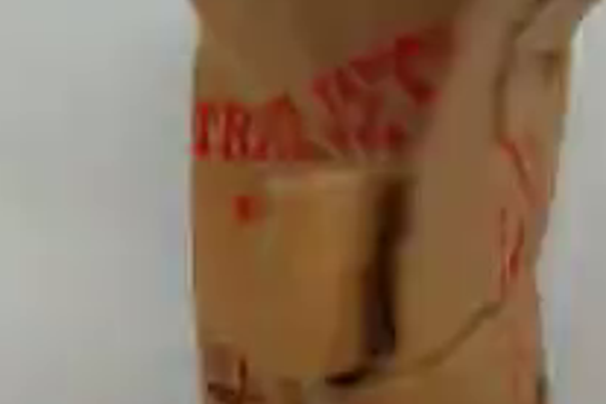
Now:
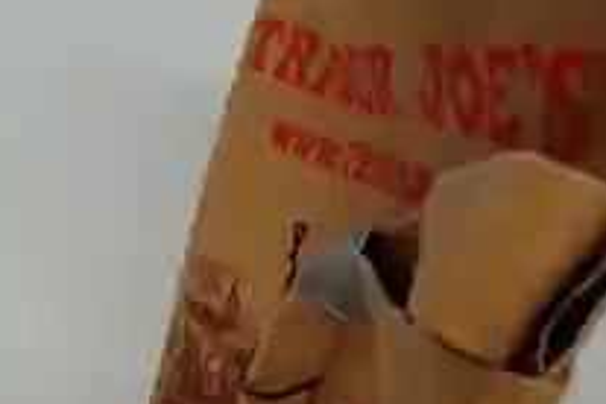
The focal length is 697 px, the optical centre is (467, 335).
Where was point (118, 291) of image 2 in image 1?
[71, 274]
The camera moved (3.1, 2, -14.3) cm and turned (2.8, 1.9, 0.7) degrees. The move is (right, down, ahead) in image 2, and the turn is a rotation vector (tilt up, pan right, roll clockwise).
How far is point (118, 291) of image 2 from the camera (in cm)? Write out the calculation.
Match in image 1: (71, 274)
Lens distortion: small
Corrected for the turn = (71, 274) rotated by (-2.8, -1.9, -0.7) degrees = (41, 312)
Shift in x = 41 - 118 = -77 px
Pixels from centre = 41 - 467 = -426 px
Depth = (focal length * move right - pixels from centre * move ahead) / shift = (697 * 3.1 - (-426) * (-14.3)) / (-77) = (2160.7 - 6091.8) / (-77) = -3931.1 / (-77) = 51.1 cm
